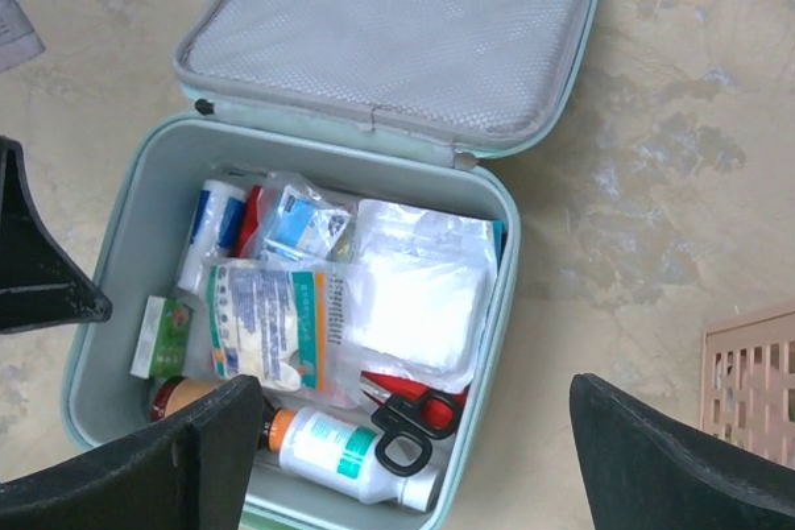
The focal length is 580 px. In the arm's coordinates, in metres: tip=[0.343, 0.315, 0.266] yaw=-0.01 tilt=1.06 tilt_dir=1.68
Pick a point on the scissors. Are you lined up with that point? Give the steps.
Scissors: at (400, 415)
Spot straight below the gripper: (481, 399)
Error right in the picture ≈ -0.055 m
Error up in the picture ≈ -0.009 m
Picture right, in the arm's axes = (cos(yaw), sin(yaw)) = (cos(-0.01), sin(-0.01)) = (1.000, -0.010)
Picture up, in the arm's axes = (-sin(yaw), cos(yaw)) = (0.010, 1.000)
Move = error right × picture right + error up × picture up = -0.055 × (1.000, -0.010) + (-0.009) × (0.010, 1.000) = (-0.055, -0.008) m
Target = tip + move = (0.343, 0.315) + (-0.055, -0.008) = (0.288, 0.307) m
Distance to move = √((-0.055)² + (-0.008)²) = 0.056 m
Lined up (within 0.02 m)? 0.056 ≥ 0.02, so no
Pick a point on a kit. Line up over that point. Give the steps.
Kit: at (361, 95)
Spot straight below the gripper: (481, 399)
Error right in the picture ≈ -0.067 m
Error up in the picture ≈ 0.180 m
Picture right, in the arm's axes = (cos(yaw), sin(yaw)) = (cos(-0.01), sin(-0.01)) = (1.000, -0.010)
Picture up, in the arm's axes = (-sin(yaw), cos(yaw)) = (0.010, 1.000)
Move = error right × picture right + error up × picture up = -0.067 × (1.000, -0.010) + 0.180 × (0.010, 1.000) = (-0.065, 0.181) m
Target = tip + move = (0.343, 0.315) + (-0.065, 0.181) = (0.278, 0.496) m
Distance to move = √((-0.065)² + 0.181²) = 0.192 m
Lined up before the move (within 0.02 m)? 0.192 ≥ 0.02, so no
